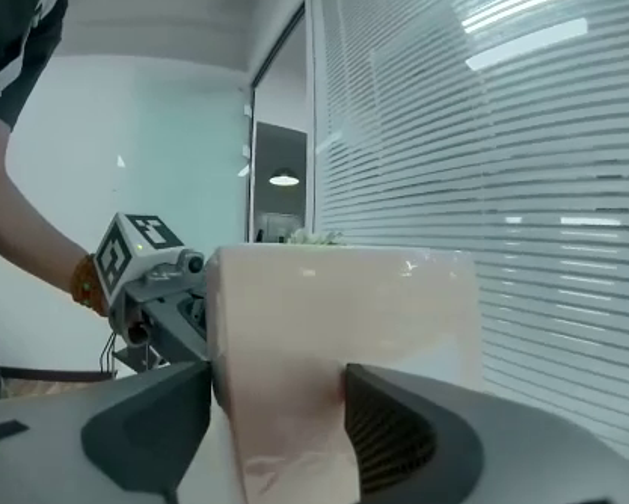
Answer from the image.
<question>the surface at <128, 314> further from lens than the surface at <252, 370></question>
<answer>yes</answer>
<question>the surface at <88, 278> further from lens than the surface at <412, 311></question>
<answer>yes</answer>
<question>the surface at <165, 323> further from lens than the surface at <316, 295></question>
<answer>yes</answer>
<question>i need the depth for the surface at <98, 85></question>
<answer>0.932 meters</answer>
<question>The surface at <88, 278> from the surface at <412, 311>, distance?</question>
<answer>0.319 meters</answer>
